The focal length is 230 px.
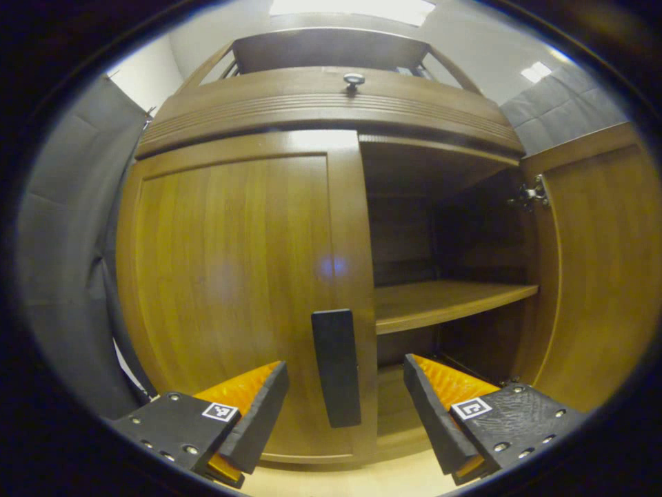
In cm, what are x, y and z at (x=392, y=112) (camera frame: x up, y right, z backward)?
(18.2, 6.9, -20.5)

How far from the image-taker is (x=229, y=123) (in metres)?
0.187

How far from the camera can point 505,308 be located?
32.6cm

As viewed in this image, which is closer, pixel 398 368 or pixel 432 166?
pixel 432 166

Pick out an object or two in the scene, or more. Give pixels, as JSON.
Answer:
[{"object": "small round knob", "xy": [354, 79]}, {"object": "handle", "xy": [336, 365]}]

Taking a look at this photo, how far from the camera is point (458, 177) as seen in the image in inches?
13.93

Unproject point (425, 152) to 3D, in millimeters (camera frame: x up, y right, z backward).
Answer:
(141, 118, -240)

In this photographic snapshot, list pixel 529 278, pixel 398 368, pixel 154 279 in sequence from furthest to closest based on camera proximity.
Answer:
pixel 398 368 > pixel 529 278 > pixel 154 279

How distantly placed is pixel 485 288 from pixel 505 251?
9.9cm

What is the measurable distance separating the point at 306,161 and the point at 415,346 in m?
0.667

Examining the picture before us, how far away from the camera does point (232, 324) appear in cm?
18.8

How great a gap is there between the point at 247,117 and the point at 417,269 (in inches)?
23.24

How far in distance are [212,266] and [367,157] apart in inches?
9.41

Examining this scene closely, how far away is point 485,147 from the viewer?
22.4 centimetres

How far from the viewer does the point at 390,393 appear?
16.86 inches

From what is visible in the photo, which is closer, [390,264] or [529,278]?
[529,278]

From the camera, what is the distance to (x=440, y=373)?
10.4cm

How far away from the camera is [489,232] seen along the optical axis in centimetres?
37.6
